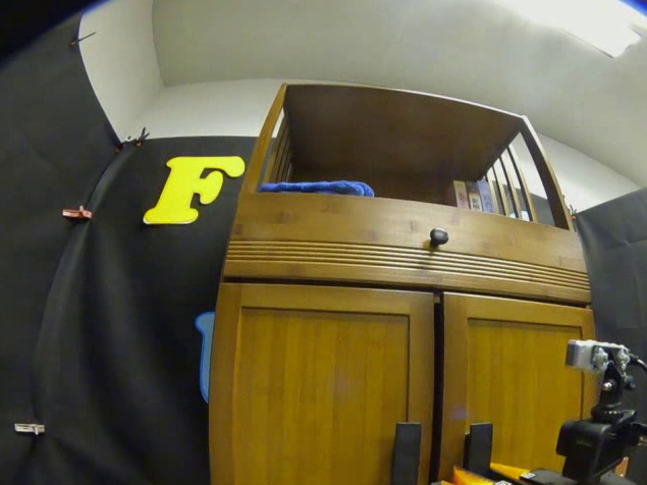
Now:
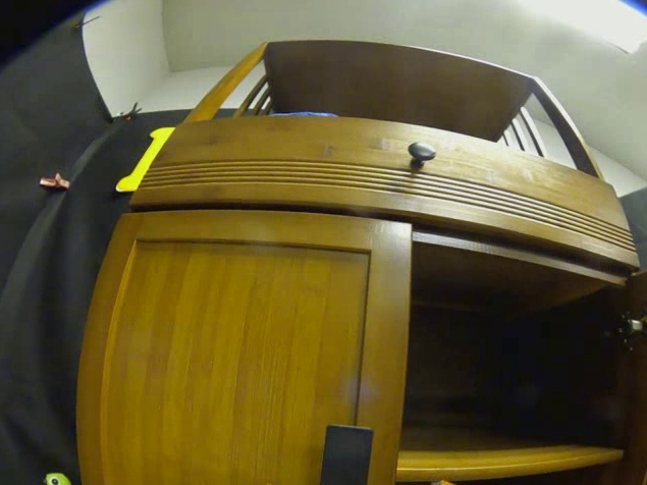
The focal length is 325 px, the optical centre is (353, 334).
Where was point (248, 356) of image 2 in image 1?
[339, 386]
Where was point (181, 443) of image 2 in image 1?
[297, 445]
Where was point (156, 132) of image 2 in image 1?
[172, 162]
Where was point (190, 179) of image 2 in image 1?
[273, 256]
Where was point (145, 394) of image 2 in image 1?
[268, 416]
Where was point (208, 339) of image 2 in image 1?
[311, 378]
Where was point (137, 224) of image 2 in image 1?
[238, 294]
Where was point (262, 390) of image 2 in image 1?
[350, 407]
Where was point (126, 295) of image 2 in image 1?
[242, 349]
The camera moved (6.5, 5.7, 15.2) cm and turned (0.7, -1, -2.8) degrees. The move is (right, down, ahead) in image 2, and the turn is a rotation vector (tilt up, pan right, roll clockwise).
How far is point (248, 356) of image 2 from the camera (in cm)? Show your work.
In image 1: (339, 386)
Lens distortion: too large to triangulate
Estimated depth ≈ 23.3 cm
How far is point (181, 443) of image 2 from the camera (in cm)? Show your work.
In image 1: (297, 445)
Lens distortion: too large to triangulate
Estimated depth ≈ 21.6 cm
